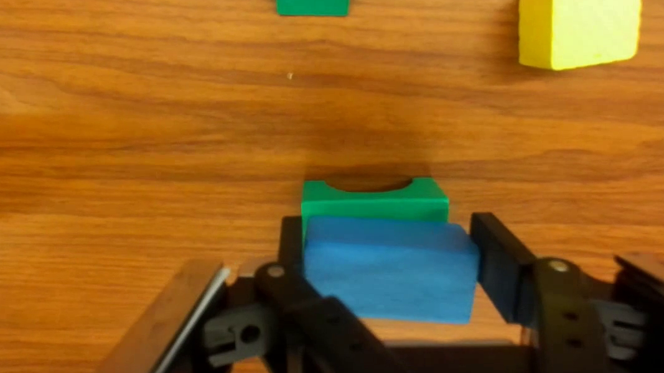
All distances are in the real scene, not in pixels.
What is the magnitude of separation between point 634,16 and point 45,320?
30.2cm

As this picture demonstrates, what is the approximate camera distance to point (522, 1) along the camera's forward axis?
187 mm

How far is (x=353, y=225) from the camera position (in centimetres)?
17.8

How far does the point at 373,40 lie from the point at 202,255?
0.13 meters

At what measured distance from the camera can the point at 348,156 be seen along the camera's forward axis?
212 millimetres

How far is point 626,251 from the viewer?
22.7cm

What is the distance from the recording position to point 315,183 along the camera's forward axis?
211 mm

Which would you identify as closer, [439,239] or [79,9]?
[439,239]

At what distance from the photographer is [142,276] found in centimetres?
23.3

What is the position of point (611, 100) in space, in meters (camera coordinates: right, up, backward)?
(0.121, 0.038, -0.204)

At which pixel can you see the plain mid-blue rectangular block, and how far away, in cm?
[395,276], 16.1 cm

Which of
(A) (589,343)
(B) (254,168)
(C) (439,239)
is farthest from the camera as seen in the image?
(B) (254,168)

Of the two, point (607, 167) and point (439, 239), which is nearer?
point (439, 239)

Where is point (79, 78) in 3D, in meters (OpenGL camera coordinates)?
(-0.114, 0.049, -0.202)

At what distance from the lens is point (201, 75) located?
20.1 cm

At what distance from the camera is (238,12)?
0.636 feet

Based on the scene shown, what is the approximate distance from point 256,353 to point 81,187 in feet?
0.49

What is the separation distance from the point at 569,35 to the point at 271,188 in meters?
0.14
